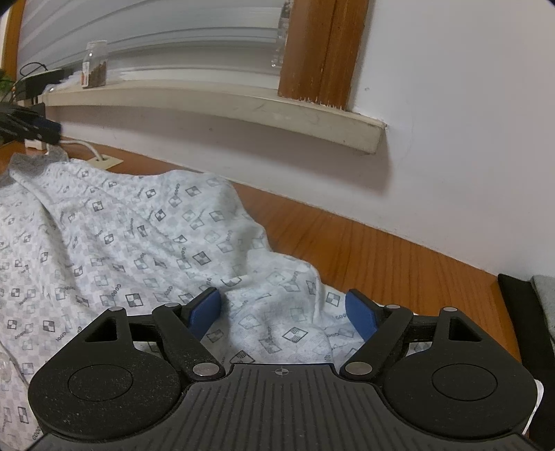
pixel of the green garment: not in view
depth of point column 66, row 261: 14.8 cm
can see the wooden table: true
